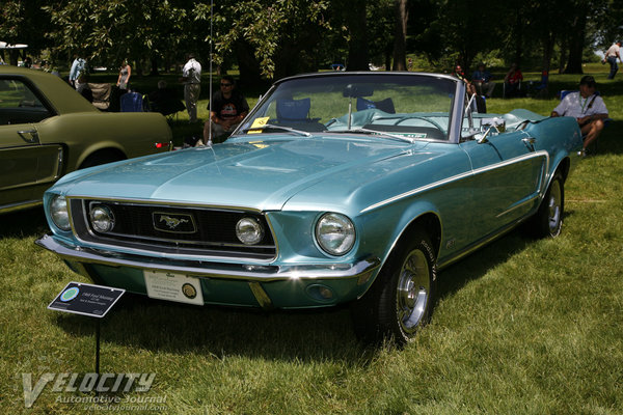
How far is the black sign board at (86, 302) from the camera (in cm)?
288.7
